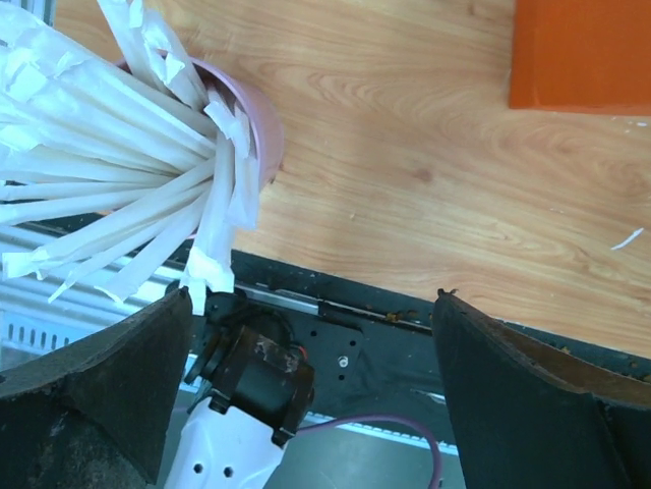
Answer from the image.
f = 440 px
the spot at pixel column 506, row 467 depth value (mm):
94
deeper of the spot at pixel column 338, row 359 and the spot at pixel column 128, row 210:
spot at pixel column 338, row 359
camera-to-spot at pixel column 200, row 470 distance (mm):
258
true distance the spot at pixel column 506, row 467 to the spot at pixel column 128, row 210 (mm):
220
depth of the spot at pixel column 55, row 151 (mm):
198
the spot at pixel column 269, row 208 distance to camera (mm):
411
